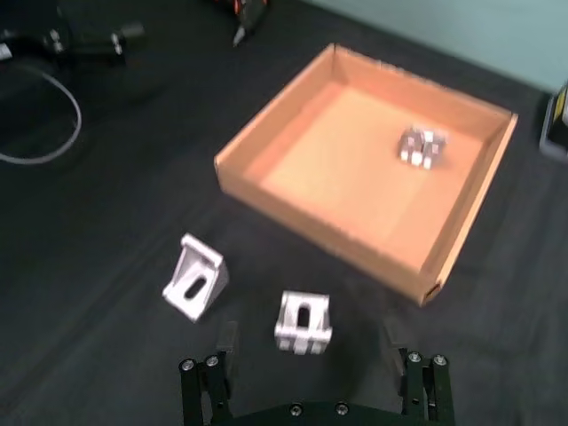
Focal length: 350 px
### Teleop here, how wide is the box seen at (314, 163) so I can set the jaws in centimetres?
20.3 cm

